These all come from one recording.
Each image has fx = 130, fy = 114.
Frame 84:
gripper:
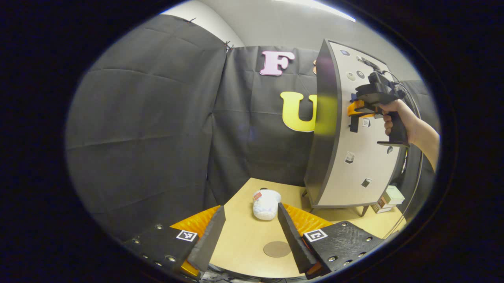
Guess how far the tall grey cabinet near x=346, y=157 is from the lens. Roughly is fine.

About 351 mm from the camera.

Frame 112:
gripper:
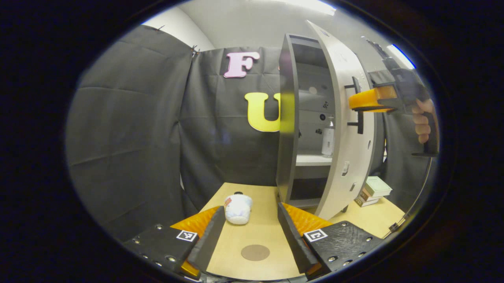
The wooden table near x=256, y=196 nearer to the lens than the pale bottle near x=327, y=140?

no

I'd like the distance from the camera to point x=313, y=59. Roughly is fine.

521 mm.

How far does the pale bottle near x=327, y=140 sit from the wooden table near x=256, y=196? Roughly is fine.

Roughly 550 mm.

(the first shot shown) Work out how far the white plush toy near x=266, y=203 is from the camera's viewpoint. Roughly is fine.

Maybe 496 mm.

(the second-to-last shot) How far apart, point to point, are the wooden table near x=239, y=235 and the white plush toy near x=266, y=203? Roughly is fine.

Approximately 202 mm.

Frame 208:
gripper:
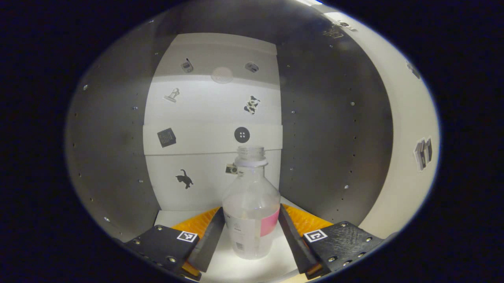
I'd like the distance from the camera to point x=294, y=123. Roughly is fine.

About 305 mm.

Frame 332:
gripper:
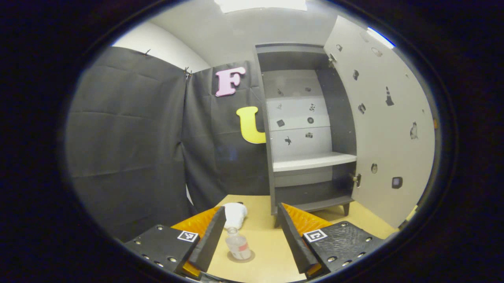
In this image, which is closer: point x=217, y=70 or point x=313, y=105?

Point x=313, y=105 is closer.

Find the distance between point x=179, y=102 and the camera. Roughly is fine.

Point x=179, y=102 sits about 999 mm away.

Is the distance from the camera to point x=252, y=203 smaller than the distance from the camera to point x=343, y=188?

no

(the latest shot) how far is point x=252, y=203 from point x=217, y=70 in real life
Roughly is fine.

That's roughly 1364 mm.

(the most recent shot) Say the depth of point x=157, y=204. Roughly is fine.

The camera is 625 mm from point x=157, y=204.

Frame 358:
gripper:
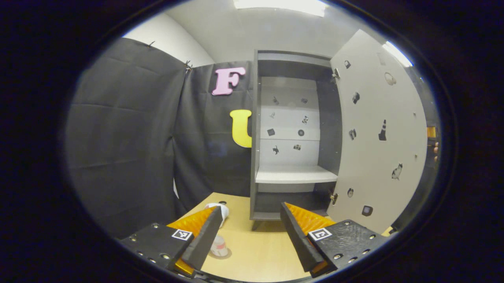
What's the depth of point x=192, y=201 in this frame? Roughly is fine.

Somewhere near 928 mm.

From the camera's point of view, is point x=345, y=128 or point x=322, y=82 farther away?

Point x=322, y=82 is more distant.

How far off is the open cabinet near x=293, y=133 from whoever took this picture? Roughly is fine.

Depth: 727 mm.

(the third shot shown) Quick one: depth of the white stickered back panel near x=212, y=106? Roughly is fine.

285 mm.

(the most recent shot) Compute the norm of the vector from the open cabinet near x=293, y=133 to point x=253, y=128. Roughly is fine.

Around 383 mm.

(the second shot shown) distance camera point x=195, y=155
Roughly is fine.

It's about 893 mm away.

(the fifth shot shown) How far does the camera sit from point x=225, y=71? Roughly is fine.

Roughly 987 mm.

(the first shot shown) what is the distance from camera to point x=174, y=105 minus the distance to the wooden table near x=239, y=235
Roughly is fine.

By about 268 mm.

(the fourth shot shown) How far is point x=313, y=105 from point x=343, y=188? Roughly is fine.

571 mm or so.

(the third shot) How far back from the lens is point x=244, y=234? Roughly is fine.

106 mm from the camera.

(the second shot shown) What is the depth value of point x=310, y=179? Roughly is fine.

Estimated at 668 mm.

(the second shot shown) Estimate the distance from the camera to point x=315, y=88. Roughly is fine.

It's roughly 660 mm from the lens.

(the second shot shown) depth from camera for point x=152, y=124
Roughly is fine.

About 625 mm.

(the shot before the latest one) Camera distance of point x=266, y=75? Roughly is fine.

Maybe 746 mm.

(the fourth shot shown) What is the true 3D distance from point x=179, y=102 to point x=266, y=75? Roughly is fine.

About 833 mm.

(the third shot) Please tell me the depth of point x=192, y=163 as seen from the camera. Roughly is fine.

Looks like 271 mm.

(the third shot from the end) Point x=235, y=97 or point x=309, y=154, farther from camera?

The farther one is point x=235, y=97.

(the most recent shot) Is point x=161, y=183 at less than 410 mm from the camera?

no

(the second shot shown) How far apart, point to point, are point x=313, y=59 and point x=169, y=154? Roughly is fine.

Just about 1191 mm.

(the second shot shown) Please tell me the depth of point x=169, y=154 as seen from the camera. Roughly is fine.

I'd estimate 759 mm.

